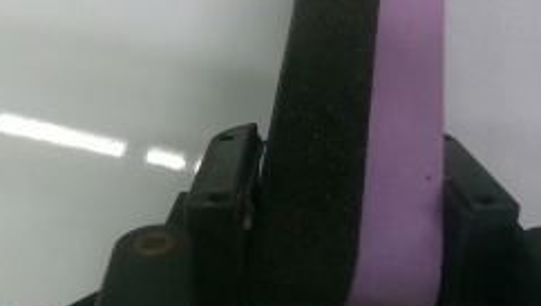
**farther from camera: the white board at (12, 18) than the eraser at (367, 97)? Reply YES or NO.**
YES

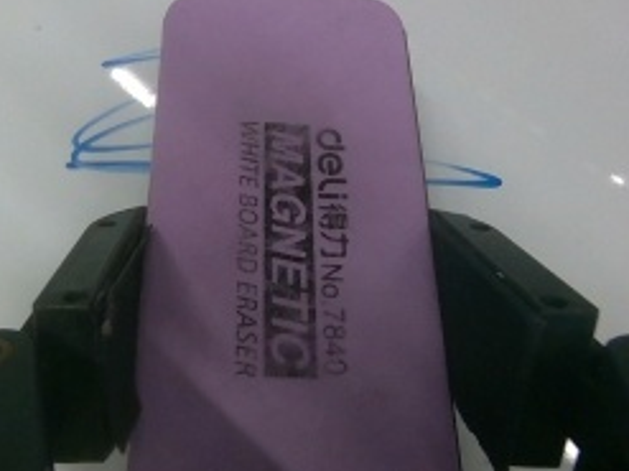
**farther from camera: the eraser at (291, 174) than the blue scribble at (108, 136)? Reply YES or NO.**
NO

